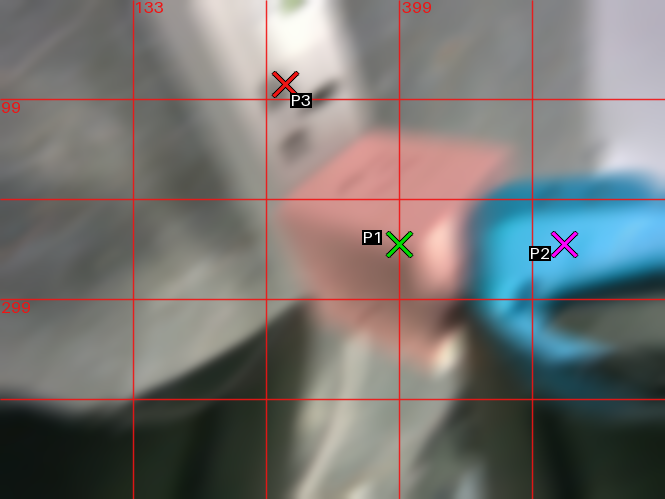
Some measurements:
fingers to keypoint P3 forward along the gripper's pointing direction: 5 centimeters.
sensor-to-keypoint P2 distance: 12 centimeters.
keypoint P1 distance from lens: 12 centimeters.
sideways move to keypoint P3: Left: 3 centimeters.
